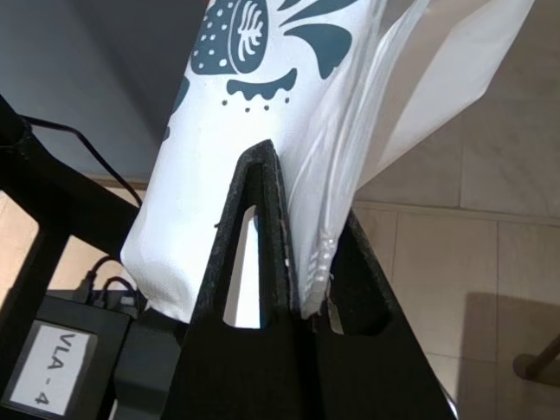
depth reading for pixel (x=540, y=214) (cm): 113
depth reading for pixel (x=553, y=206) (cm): 112
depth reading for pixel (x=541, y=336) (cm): 105
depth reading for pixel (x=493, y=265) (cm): 113
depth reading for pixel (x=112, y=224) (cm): 21
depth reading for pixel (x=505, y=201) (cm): 117
